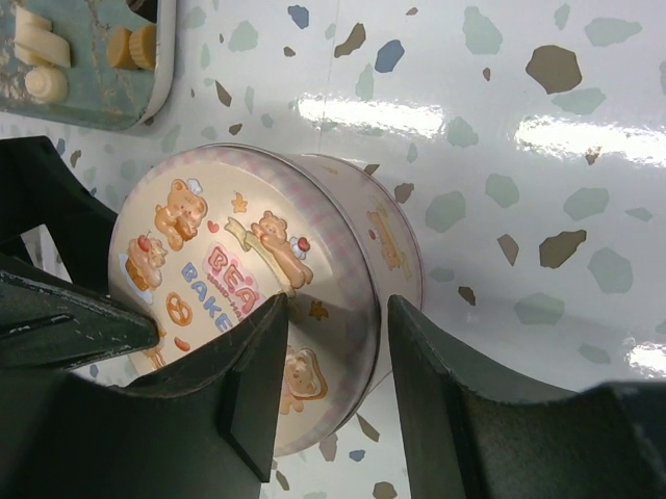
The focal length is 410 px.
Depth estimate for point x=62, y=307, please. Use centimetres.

roughly 17.1cm

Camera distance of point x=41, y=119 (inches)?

roughly 13.0in

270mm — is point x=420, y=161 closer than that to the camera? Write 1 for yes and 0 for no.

1

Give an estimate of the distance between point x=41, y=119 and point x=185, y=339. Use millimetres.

roughly 278mm

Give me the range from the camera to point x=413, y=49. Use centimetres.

roughly 18.3cm

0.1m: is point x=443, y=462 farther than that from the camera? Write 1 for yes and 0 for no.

0

